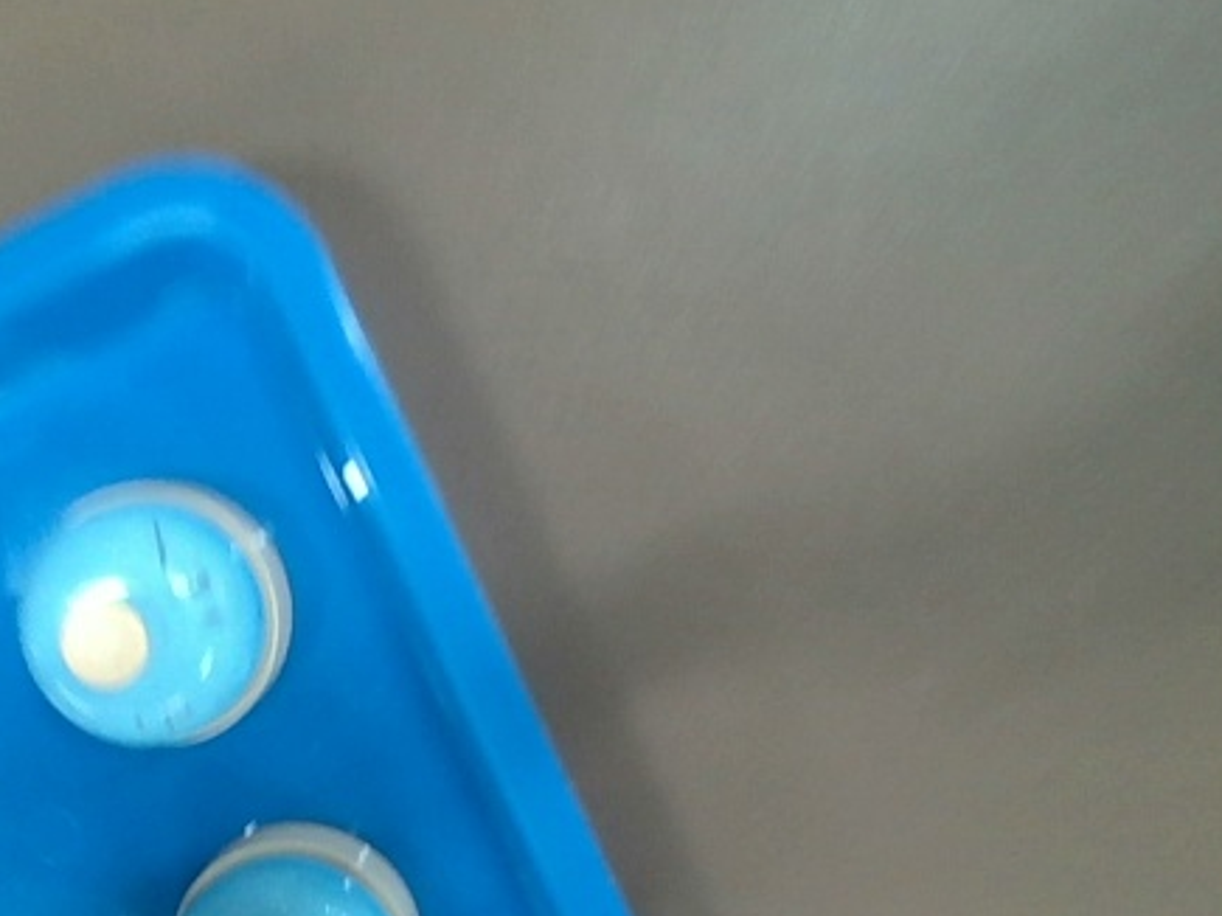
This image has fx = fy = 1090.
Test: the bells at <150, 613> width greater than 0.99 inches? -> yes
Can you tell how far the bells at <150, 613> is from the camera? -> about 0.243 metres
